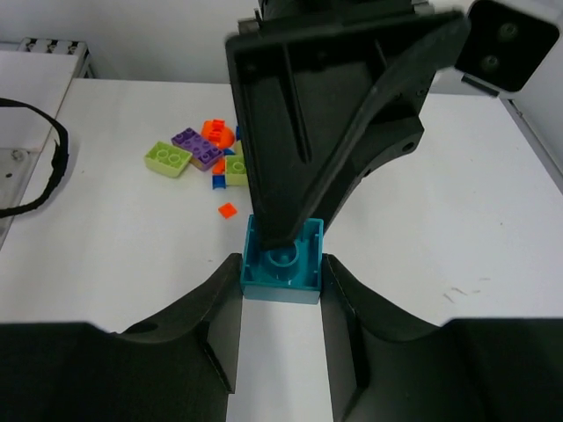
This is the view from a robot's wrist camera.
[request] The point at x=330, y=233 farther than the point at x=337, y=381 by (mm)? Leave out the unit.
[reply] 301
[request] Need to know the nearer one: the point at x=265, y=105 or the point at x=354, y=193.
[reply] point at x=265, y=105
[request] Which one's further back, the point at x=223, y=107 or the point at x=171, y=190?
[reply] point at x=223, y=107
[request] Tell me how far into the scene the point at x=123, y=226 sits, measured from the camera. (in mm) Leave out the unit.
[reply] 375
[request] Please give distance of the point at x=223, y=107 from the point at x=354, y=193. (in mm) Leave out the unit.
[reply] 230
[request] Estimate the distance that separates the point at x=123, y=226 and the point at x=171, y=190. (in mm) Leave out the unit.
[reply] 68
